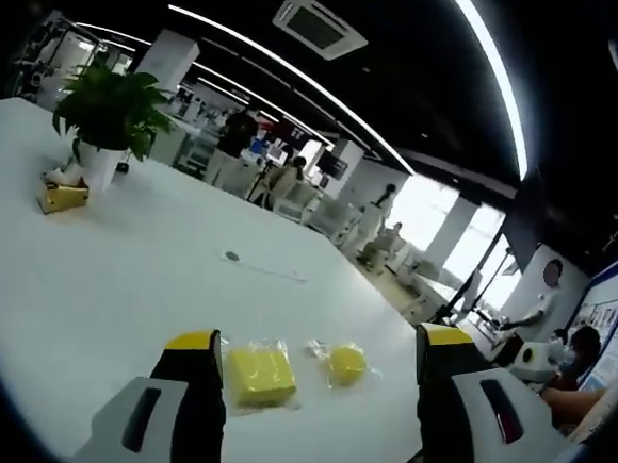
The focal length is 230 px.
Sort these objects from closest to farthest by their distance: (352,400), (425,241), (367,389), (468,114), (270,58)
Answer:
(352,400) < (367,389) < (468,114) < (270,58) < (425,241)

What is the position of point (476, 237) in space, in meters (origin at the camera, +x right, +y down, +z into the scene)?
(3.597, 0.161, 3.878)

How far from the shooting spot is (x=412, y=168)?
17.474ft

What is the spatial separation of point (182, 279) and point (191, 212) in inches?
13.42

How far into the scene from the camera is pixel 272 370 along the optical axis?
273 millimetres

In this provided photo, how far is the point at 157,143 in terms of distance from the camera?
7.488ft

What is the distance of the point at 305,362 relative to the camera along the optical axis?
0.37 metres

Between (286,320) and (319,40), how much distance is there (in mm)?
2838

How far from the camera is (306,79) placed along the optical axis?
3.57 meters

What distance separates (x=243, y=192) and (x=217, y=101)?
12.902 feet

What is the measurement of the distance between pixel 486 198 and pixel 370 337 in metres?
5.06

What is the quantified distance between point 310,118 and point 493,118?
17.261 feet

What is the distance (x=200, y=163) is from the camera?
9.130 feet

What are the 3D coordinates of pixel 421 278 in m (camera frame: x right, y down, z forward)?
(1.203, 0.512, 2.180)

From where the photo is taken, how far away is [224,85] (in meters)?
5.01

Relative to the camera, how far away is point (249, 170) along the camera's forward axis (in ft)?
10.26

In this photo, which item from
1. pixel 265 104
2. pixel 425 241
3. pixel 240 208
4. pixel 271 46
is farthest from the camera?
pixel 265 104

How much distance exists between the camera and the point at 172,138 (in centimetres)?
239.4

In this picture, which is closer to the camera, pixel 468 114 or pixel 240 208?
pixel 240 208

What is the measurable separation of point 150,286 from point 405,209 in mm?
5830

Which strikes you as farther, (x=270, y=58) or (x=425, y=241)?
(x=425, y=241)

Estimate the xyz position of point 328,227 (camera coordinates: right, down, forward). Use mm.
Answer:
(291, -63, 3335)
